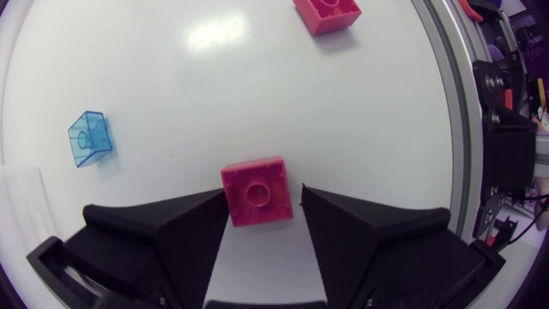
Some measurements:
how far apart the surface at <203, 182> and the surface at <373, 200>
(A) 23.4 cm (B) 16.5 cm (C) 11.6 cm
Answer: (C) 11.6 cm
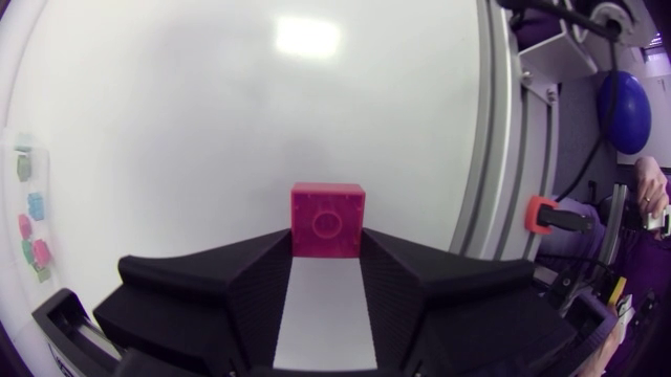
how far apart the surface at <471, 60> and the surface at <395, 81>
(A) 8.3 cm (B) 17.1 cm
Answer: (A) 8.3 cm
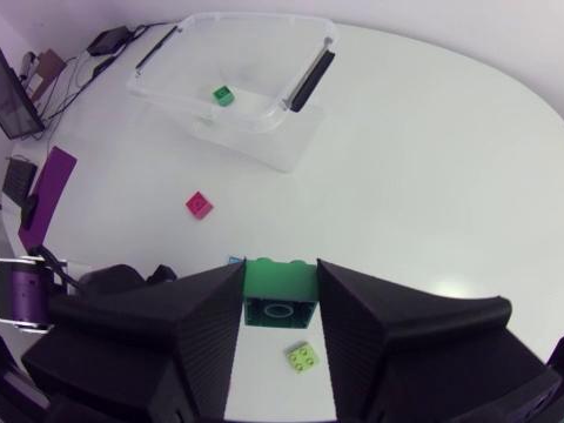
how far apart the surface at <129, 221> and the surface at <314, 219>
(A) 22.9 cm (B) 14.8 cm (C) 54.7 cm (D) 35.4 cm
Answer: (D) 35.4 cm
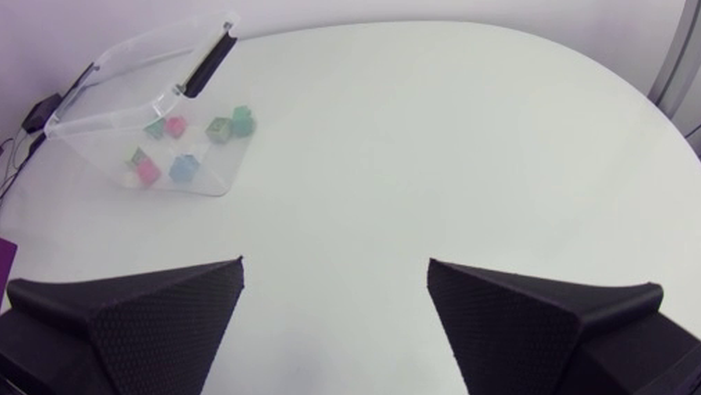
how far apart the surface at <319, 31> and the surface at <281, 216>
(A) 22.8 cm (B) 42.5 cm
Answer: (B) 42.5 cm
